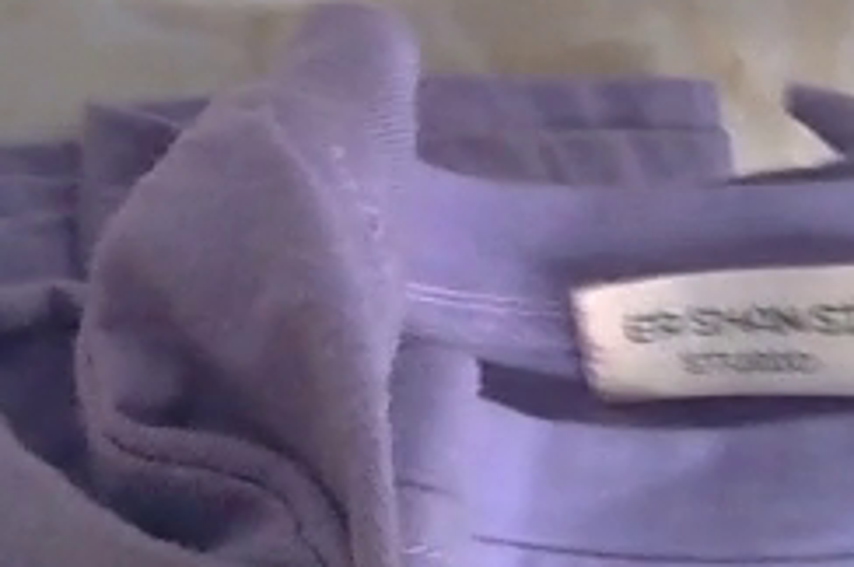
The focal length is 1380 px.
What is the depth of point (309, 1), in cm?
23.5
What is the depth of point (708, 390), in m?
0.17
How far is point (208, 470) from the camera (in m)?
0.12
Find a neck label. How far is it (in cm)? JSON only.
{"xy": [743, 330], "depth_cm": 17.1}
